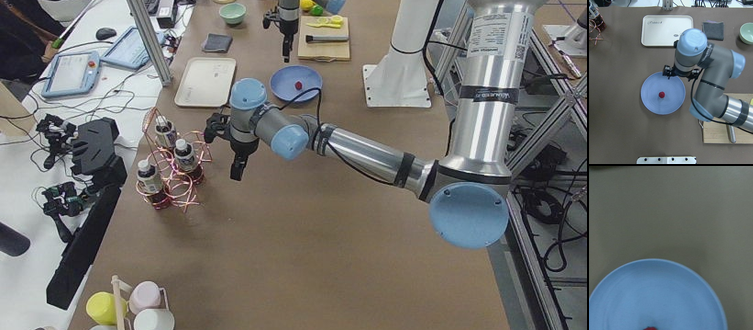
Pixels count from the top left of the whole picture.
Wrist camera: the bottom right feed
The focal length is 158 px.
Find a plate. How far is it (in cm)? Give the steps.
Position in the image: (655, 295)
Edge pixels: (591, 294), (715, 294)
Size in pixels = 715 - 591 = 124 px
True size ≈ 18.9 cm
Depth = focal length * true size / size in pixels = 158 * 18.9 / 124 = 24.1 cm
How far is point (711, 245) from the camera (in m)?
0.255
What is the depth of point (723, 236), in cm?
25.3
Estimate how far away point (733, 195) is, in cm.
25.3
